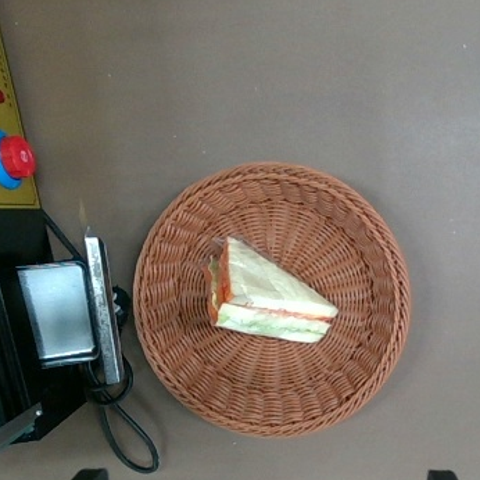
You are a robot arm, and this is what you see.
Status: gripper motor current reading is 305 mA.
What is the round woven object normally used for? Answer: It is normally used for holding or serving items such as food.
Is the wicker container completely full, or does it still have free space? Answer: It still has plenty of free space.
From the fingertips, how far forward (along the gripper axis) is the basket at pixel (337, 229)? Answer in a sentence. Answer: Looking down the gripper's axis, the fingertips are behind the basket at pixel (337, 229) by 44.0 centimeters.
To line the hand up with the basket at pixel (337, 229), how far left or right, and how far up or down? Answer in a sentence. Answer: To face the basket at pixel (337, 229) head-on, the hand should translate 4.2 centimeters right and 6.3 centimeters up.
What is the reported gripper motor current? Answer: The reported gripper motor current is 305 mA.
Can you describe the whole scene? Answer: A round brown wicker basket with a wedge-shaped sandwich in it sits on a plain grey-brown surface. To the left are black and silver equipment with a black cable, and a yellow panel with a red and blue part on it.
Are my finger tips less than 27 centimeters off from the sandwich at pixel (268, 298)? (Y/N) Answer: N
